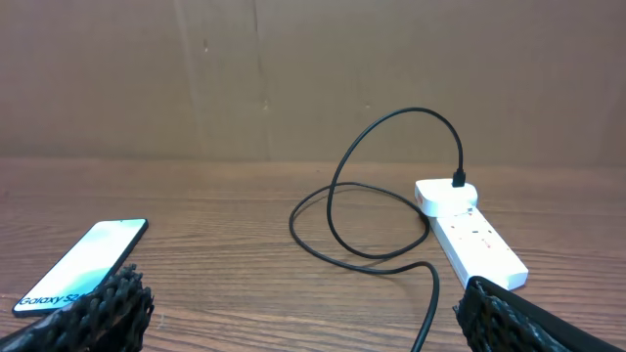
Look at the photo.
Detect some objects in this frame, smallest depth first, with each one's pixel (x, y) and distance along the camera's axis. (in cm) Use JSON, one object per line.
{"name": "white charger", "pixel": [472, 246], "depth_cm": 34.3}
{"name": "white power strip", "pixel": [471, 245], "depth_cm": 34.3}
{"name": "smartphone", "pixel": [103, 249], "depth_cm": 39.4}

